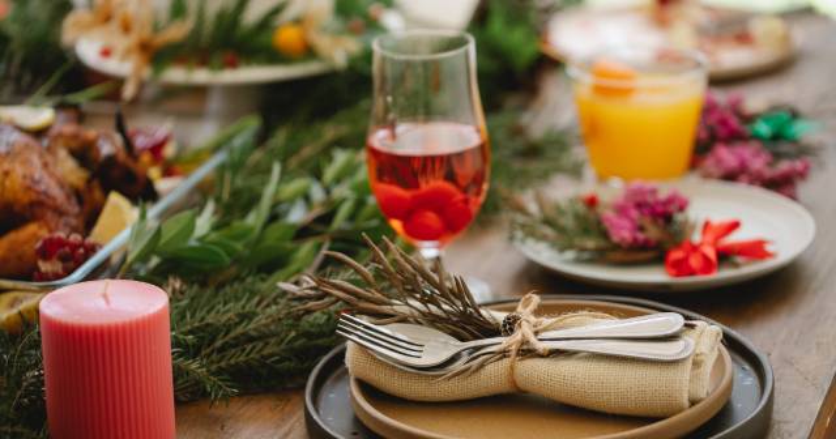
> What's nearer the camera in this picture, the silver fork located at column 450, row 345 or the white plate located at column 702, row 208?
The silver fork.
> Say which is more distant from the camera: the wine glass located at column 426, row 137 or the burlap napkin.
The wine glass.
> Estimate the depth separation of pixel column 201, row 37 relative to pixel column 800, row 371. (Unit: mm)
507 mm.
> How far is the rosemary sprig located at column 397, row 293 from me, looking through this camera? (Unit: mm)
1042 mm.
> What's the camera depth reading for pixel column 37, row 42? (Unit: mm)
1702 mm.
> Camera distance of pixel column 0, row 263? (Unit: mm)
1143 mm.
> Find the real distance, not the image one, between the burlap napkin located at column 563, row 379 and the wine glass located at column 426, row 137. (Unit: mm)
260 mm.
